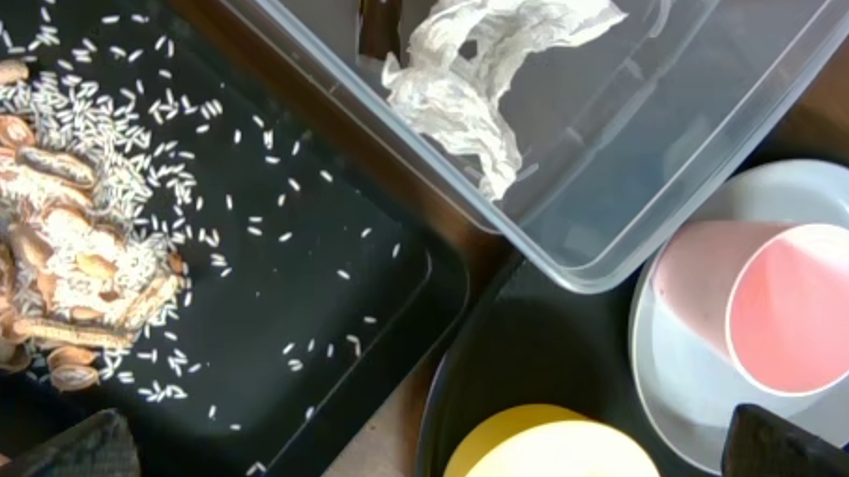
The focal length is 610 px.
> If the end effector travels 42 cm straight along where it's pointed, does it stop short of the brown wrapper @ (378, 6)?
No.
> If the end effector travels 40 cm straight along where it's pointed, does it stop short of the black tray @ (281, 302)?
No.
> Which way should I jog the tool to line it up with the black tray @ (281, 302), left or right?
left
> What left-right and up-down translation of the end effector aligns it with the brown wrapper @ (378, 6), leaving depth alone? I need it in centimeters.
The move is 2.4 cm left and 4.3 cm up.
